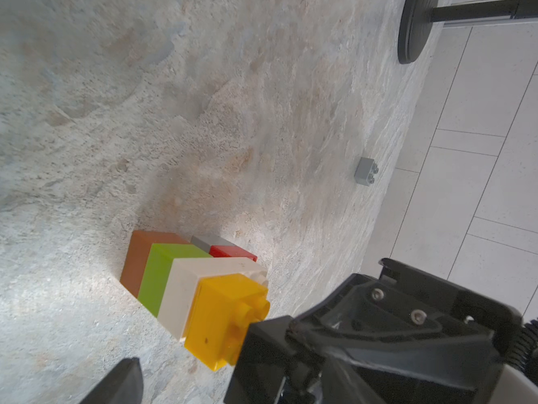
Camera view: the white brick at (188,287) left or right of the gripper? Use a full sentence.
The lateral correction needed for the white brick at (188,287) is to the left.
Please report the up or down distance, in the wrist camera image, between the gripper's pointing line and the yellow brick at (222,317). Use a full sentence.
In gripper coordinates, the vertical delta from the gripper's pointing axis to the yellow brick at (222,317) is 0.2 cm up.
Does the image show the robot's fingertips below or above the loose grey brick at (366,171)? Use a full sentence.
The robot's fingertips appear below the loose grey brick at (366,171) in the image.
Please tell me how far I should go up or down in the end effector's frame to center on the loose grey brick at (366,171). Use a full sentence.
For the arm to point straight at the loose grey brick at (366,171), its up/down shift in gripper coordinates is 4.3 cm down.
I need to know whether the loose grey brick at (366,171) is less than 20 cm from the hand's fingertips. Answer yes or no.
no
